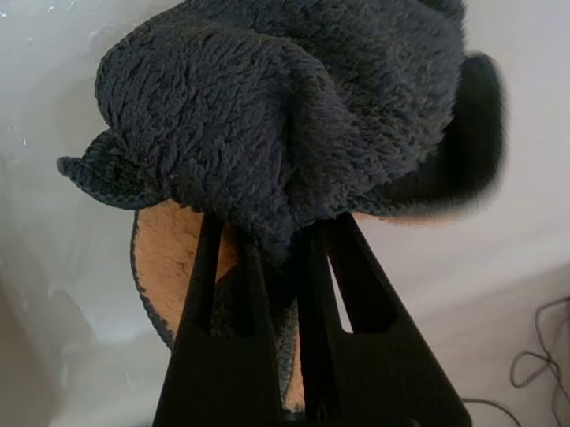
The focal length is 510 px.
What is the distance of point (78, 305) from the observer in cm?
18.0

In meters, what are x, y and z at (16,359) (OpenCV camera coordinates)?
(-0.093, 0.051, 0.169)

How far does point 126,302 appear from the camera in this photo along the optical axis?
0.185 meters

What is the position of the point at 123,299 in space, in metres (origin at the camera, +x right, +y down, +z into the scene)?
(-0.060, 0.032, 0.185)

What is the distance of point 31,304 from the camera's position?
0.175 metres

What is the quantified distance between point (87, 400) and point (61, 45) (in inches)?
5.16

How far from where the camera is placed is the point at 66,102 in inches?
6.32

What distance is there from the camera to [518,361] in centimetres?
131.6

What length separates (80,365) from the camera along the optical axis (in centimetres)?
18.6

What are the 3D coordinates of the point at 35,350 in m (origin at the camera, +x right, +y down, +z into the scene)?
(-0.092, 0.051, 0.180)

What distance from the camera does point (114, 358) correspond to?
189 millimetres

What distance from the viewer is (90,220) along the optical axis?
174 mm

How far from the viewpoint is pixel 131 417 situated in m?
0.196
